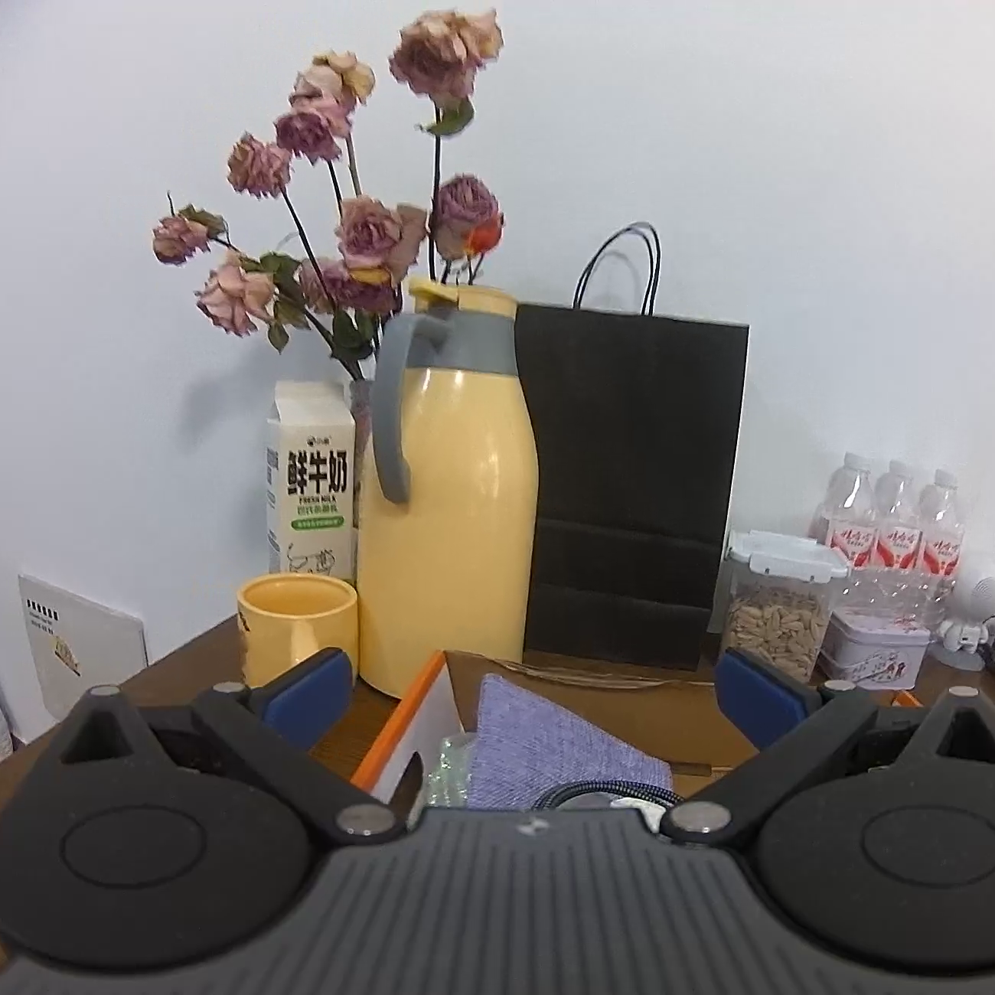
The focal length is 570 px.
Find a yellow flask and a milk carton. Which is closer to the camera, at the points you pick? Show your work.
Yellow flask: at (451, 464), depth ≈ 39.0 cm
Milk carton: at (311, 429), depth ≈ 48.5 cm
Depths: 39.0 < 48.5
Answer: yellow flask
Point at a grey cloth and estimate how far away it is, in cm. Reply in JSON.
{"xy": [532, 744], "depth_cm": 28.3}
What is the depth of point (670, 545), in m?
0.518
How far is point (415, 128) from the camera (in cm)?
58.3
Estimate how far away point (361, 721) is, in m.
0.384
